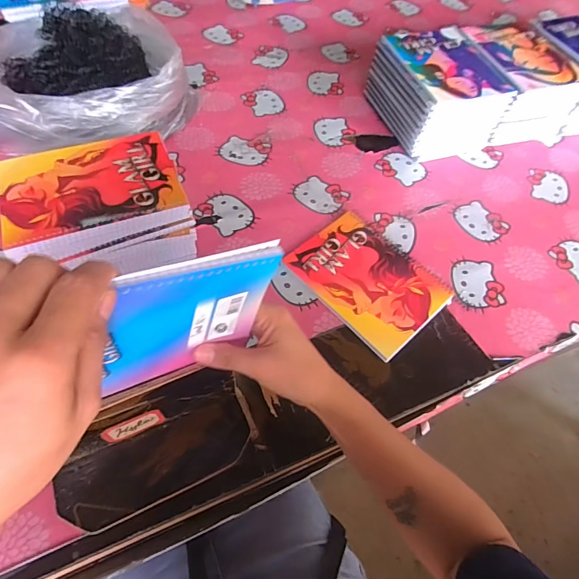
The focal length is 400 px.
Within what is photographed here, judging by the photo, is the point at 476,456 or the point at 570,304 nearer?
the point at 570,304

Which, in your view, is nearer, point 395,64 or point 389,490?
point 389,490

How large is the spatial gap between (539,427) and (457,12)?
1344 millimetres

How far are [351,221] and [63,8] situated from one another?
541 mm

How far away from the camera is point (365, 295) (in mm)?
541

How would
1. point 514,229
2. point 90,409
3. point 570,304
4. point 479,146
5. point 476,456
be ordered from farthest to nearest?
point 476,456, point 479,146, point 514,229, point 570,304, point 90,409

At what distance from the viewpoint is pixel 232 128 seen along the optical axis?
2.364 ft

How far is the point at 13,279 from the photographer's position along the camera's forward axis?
0.185 metres

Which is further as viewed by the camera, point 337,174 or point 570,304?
point 337,174

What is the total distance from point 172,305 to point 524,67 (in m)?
0.754

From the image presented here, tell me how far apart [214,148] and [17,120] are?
0.930ft

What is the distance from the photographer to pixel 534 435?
1.381 meters

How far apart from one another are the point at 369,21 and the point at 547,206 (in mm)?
660

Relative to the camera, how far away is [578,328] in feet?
1.802

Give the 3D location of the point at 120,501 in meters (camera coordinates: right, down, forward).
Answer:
(-0.166, 0.209, 0.391)

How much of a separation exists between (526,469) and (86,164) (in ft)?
5.038

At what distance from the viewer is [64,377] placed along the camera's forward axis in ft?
0.565

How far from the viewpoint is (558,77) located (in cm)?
67.8

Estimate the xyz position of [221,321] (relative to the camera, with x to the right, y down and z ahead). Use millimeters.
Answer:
(-54, 25, 317)

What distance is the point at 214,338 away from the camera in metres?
0.333

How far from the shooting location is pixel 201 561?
1.634ft

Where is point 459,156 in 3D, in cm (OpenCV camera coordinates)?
(30.9, -24.1, 72.3)

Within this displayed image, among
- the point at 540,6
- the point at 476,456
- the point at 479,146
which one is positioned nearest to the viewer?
the point at 479,146
